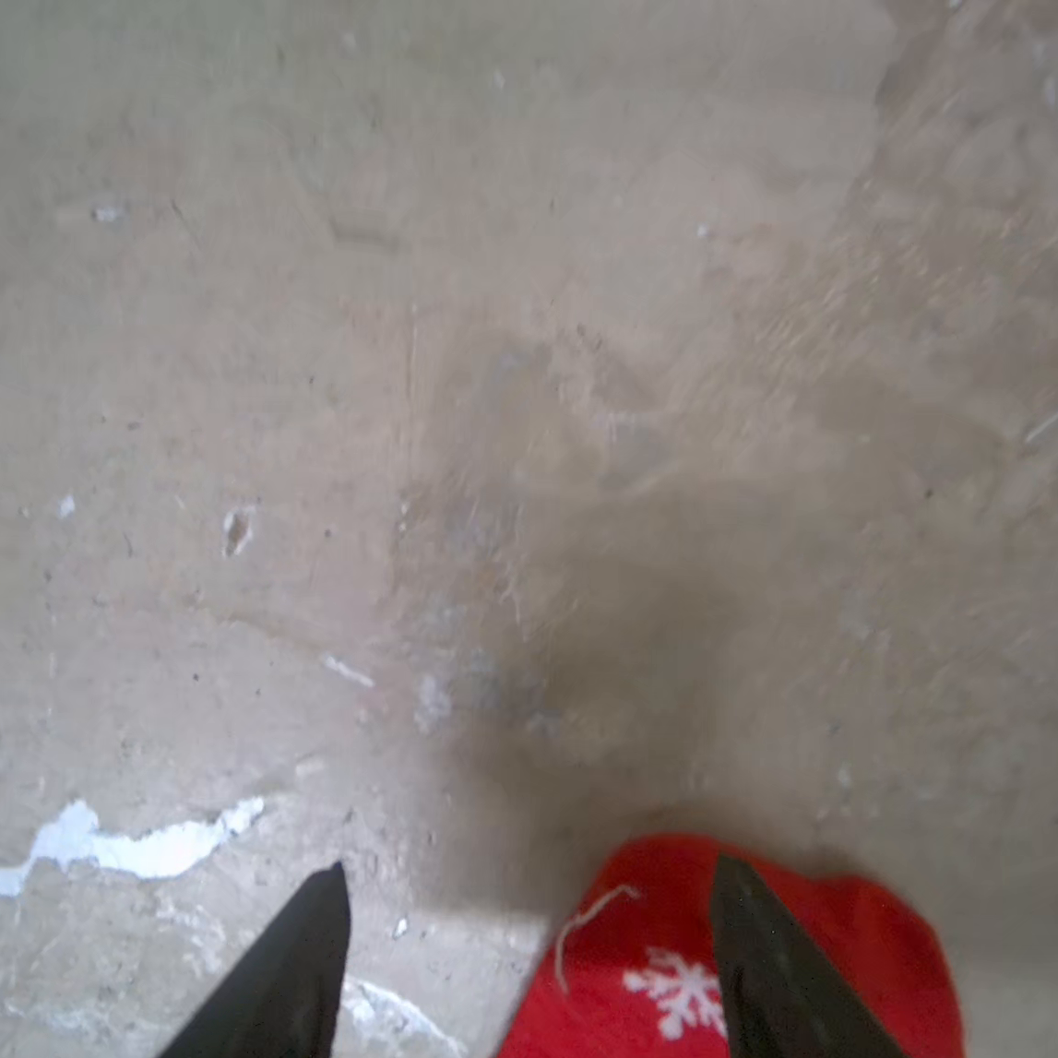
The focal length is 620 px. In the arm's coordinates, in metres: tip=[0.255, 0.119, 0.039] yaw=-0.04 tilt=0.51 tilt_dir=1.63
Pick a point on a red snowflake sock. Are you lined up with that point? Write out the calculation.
Red snowflake sock: at (619, 1031)
Going straight down, the gripper lands at: (537, 825)
Error right in the picture ≈ 0.017 m
Error up in the picture ≈ -0.037 m
Picture right, in the arm's axes = (cos(yaw), sin(yaw)) = (cos(-0.04), sin(-0.04)) = (0.999, -0.040)
Picture up, in the arm's axes = (-sin(yaw), cos(yaw)) = (0.040, 0.999)
Move = error right × picture right + error up × picture up = 0.017 × (0.999, -0.040) + (-0.037) × (0.040, 0.999) = (0.016, -0.038) m
Goal = tip + move = (0.255, 0.119) + (0.016, -0.038) = (0.271, 0.081) m
Length of the move = √(0.016² + (-0.038)²) = 0.041 m
Lined up (within 0.02 m)? 0.041 ≥ 0.02, so no
